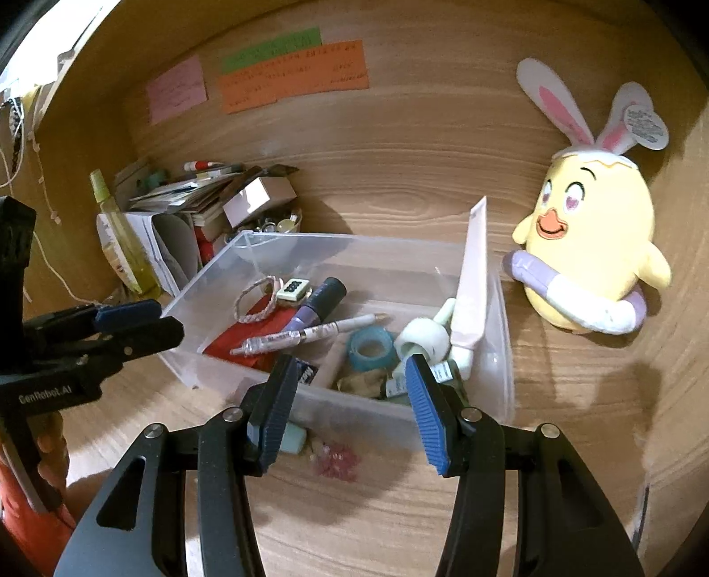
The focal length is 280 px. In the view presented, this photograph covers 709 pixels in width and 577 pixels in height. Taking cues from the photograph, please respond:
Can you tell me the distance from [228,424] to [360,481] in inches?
5.29

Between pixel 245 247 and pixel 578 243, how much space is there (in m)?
0.33

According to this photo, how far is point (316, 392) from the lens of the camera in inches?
5.33

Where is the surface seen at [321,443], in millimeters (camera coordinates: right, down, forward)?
(-24, 114, 180)

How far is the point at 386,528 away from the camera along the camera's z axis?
12.6 centimetres

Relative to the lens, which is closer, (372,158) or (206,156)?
(372,158)

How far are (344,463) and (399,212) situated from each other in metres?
0.29

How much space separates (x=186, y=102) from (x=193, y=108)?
0.02m

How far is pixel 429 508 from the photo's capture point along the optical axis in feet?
0.44

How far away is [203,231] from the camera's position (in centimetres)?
32.1

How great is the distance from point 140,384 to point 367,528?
272 millimetres

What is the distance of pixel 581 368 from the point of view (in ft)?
0.62

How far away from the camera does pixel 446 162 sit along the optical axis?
0.954 ft

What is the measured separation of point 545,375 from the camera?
0.640ft

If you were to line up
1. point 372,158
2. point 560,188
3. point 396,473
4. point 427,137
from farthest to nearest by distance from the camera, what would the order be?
1. point 372,158
2. point 427,137
3. point 560,188
4. point 396,473

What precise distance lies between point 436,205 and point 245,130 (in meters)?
0.28

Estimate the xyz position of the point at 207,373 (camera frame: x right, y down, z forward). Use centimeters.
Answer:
(-10.7, 6.2, 17.5)

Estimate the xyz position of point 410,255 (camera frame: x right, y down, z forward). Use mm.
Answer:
(51, -30, 248)

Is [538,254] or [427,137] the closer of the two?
[538,254]

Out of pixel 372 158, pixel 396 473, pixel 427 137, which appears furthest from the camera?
pixel 372 158

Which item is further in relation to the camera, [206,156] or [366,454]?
[206,156]

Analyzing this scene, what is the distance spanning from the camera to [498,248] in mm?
334

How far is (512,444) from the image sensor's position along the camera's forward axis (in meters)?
0.06
